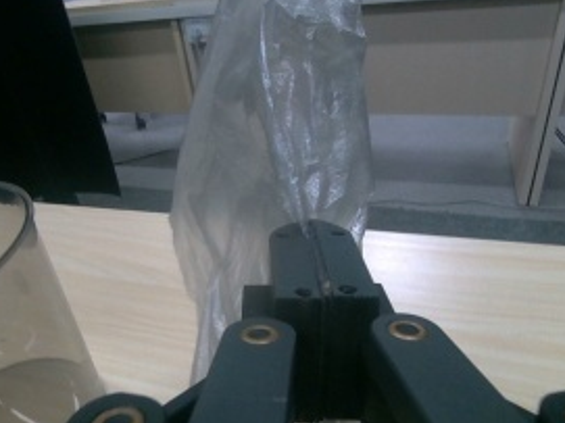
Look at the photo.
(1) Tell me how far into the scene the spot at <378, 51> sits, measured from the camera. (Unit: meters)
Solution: 1.477
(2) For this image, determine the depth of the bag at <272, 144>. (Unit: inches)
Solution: 5.4
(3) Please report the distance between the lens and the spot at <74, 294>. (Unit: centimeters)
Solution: 42.5
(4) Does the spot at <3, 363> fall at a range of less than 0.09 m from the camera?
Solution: no
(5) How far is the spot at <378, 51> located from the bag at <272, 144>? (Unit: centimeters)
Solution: 146.0
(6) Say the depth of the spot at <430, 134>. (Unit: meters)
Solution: 2.196
